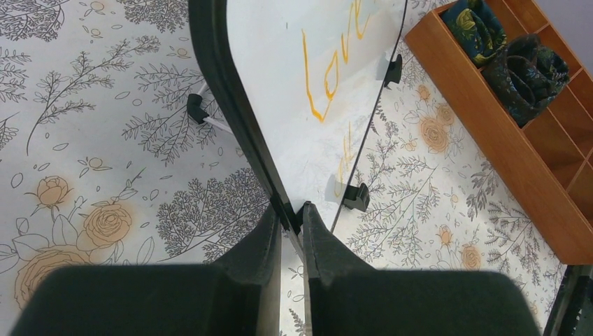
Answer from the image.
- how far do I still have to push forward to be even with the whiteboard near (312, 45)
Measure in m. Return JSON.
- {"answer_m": 0.025}
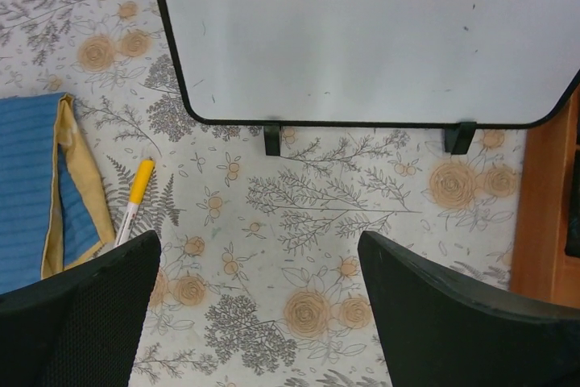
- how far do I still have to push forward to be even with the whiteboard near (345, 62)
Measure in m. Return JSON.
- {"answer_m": 0.150}
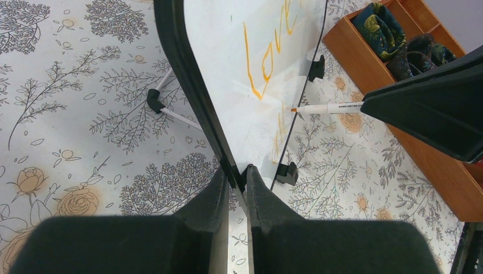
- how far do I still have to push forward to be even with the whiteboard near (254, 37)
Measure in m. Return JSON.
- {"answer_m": 0.029}
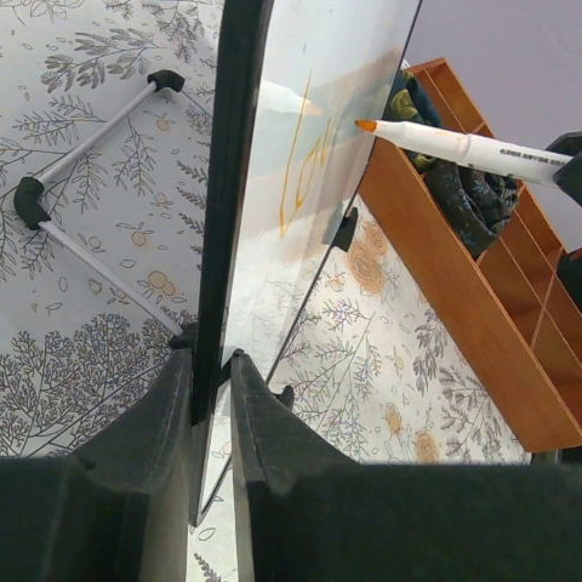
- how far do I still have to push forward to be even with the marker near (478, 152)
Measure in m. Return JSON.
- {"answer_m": 0.059}
